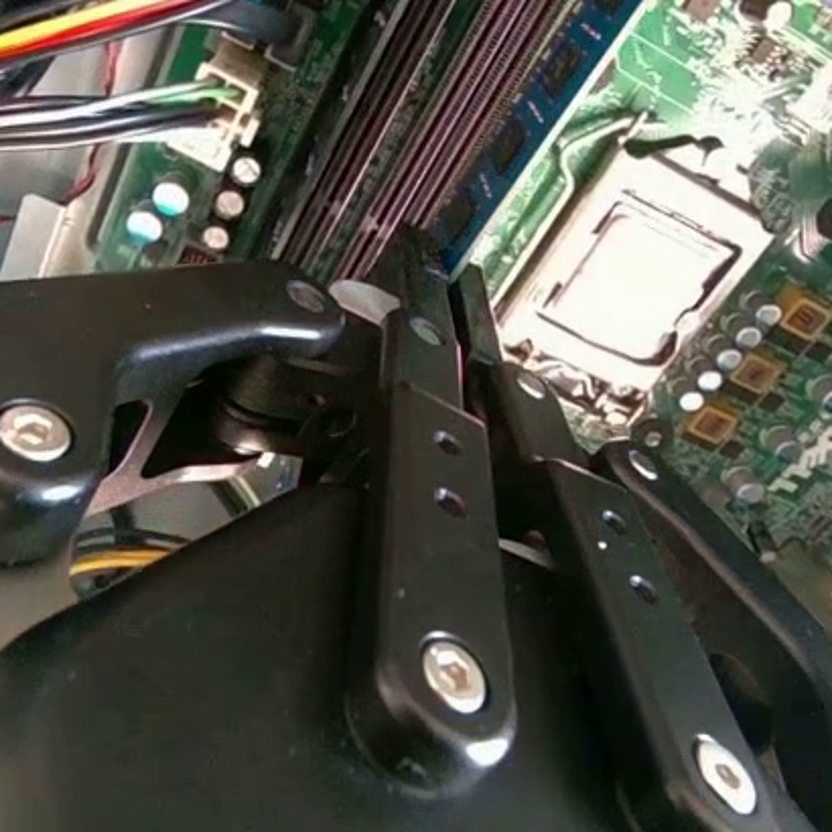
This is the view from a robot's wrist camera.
would the processor socket be more than 3.4 centimeters across
(Y/N) Y
